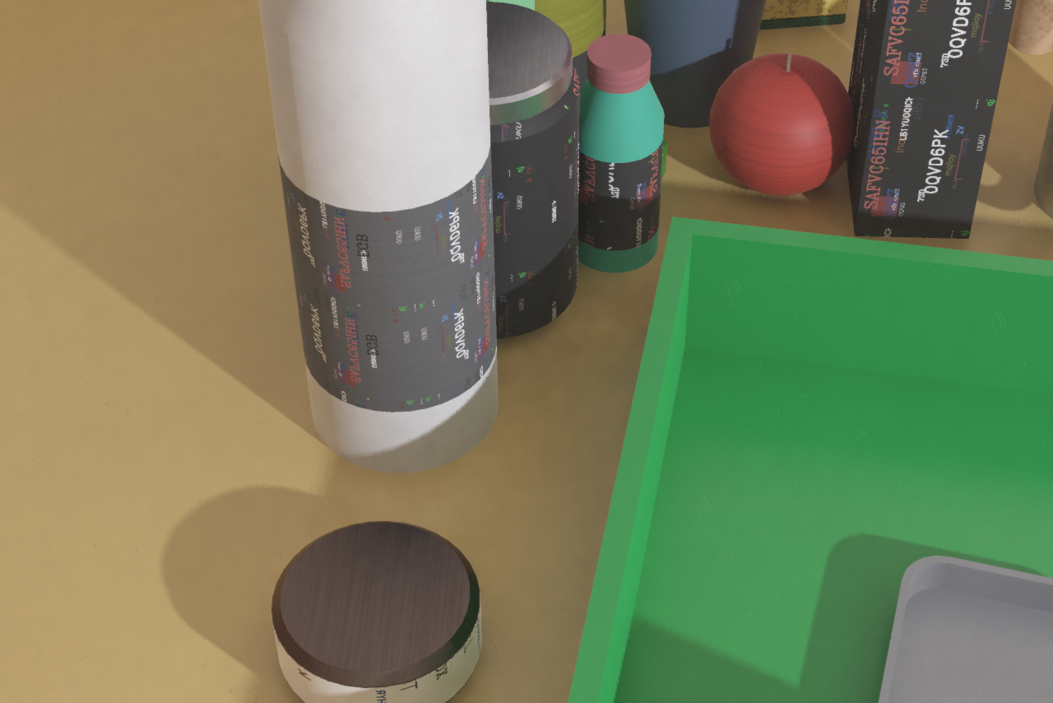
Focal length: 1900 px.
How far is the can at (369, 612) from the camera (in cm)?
76.4
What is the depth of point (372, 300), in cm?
79.2
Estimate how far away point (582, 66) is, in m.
1.04
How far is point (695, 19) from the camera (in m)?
0.98
